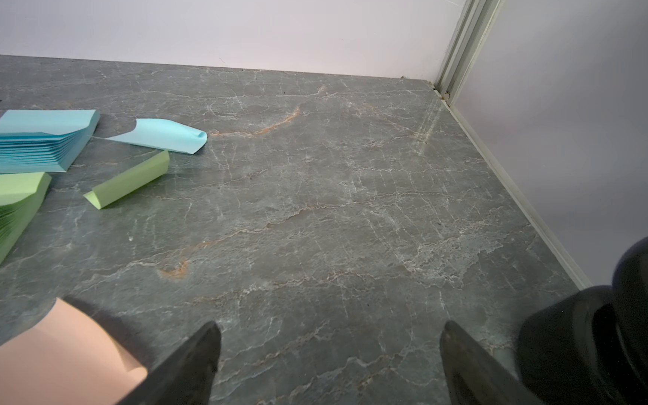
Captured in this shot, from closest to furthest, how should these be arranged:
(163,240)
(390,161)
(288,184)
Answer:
(163,240), (288,184), (390,161)

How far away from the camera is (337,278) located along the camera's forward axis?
0.18m

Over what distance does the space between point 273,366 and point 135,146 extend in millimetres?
236

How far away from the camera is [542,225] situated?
0.24 meters

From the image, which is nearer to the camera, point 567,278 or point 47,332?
point 47,332

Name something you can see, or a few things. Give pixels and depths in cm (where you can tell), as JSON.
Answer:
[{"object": "glossy black plant vase", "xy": [606, 338]}, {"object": "curled salmon-orange sheet", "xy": [56, 361], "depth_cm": 14.2}]

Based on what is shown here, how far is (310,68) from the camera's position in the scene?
38.5 centimetres

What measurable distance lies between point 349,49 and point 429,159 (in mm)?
212

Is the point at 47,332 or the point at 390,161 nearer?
the point at 47,332

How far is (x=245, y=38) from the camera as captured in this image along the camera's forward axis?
0.35 meters

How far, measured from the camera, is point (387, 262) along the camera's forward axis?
0.20m

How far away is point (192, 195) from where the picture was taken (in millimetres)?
219

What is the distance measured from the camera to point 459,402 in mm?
84

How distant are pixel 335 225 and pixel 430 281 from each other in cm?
8.3

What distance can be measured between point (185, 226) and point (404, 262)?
6.88 inches

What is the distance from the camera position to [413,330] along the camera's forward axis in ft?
0.55

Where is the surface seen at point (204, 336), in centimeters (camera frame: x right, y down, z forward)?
(-4.0, 4.2, 8.7)

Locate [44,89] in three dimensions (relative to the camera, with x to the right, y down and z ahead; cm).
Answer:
(-33.4, -12.6, 30.2)
